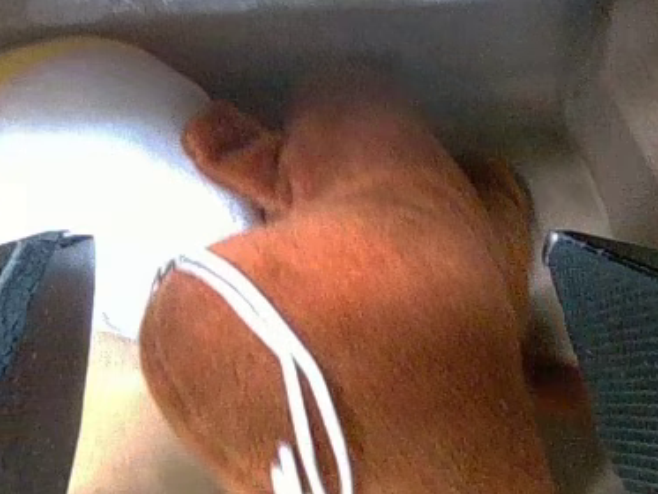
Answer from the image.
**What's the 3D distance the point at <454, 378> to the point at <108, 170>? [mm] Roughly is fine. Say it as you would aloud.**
Ninety-five millimetres.

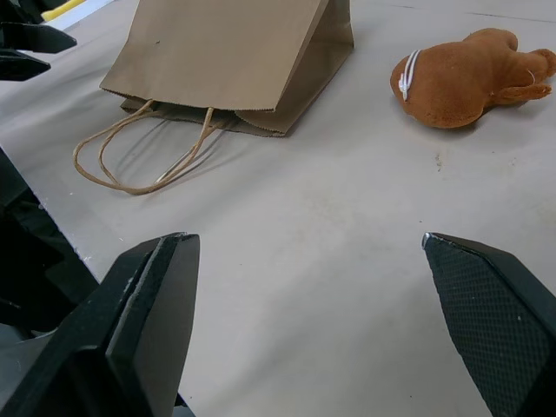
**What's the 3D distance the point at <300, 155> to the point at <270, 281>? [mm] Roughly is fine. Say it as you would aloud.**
One hundred one millimetres.

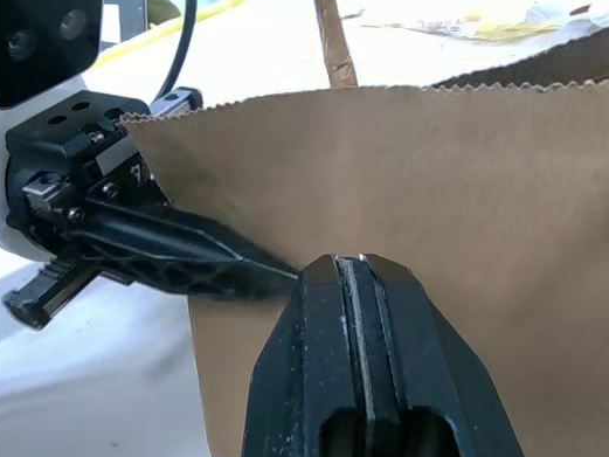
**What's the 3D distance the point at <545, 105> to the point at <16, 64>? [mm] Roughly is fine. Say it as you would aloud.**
One hundred thirty-five millimetres.

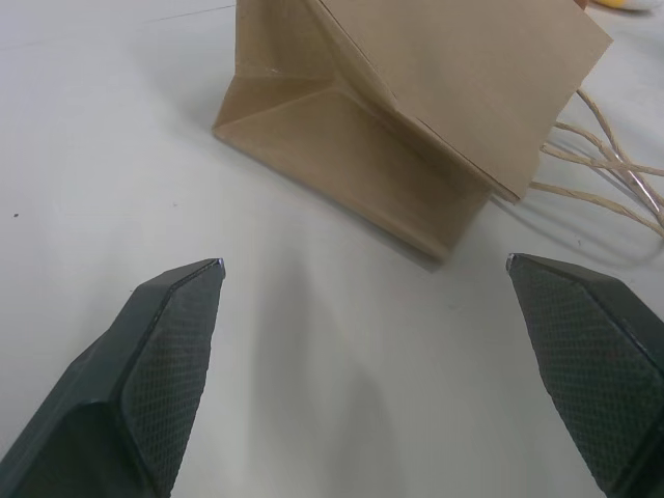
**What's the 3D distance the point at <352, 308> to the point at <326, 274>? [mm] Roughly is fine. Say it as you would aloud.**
Eighteen millimetres.

